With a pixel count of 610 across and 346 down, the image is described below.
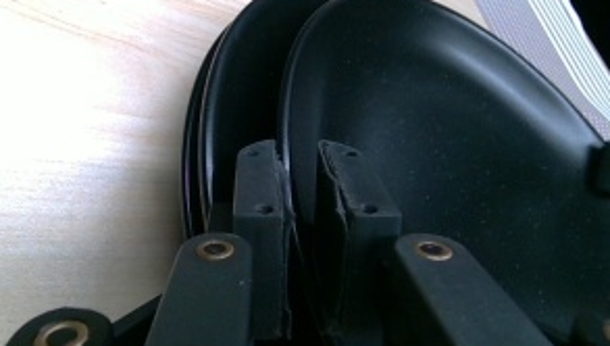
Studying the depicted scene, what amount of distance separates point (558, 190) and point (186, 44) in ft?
0.601

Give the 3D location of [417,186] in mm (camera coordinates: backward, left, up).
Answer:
(-193, -46, -5)

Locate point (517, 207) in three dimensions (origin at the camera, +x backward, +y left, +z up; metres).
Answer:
(-0.215, -0.096, -0.015)

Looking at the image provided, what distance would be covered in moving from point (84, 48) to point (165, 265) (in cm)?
7.6

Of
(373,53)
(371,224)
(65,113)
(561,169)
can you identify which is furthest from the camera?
(561,169)

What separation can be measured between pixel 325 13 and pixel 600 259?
6.35 inches

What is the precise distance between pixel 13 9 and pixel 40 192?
6.2 cm

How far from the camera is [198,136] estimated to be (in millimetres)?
111

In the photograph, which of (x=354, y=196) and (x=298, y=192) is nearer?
(x=354, y=196)

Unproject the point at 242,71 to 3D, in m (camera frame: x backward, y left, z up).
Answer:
(-0.141, 0.020, 0.032)

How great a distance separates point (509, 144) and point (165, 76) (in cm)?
16.4

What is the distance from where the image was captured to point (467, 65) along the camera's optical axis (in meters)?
0.230

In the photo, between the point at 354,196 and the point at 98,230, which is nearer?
the point at 354,196

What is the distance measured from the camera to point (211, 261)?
7.0 centimetres

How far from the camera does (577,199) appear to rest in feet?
0.738

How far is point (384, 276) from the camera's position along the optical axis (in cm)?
8.0

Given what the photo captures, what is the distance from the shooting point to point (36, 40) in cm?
13.0

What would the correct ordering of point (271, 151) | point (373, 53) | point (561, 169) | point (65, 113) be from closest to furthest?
point (271, 151), point (65, 113), point (373, 53), point (561, 169)

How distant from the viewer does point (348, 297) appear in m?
0.084

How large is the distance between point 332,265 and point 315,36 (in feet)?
0.354

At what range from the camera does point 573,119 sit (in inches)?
9.30

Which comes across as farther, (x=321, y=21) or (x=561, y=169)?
(x=561, y=169)

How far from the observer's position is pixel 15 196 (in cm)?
10.9
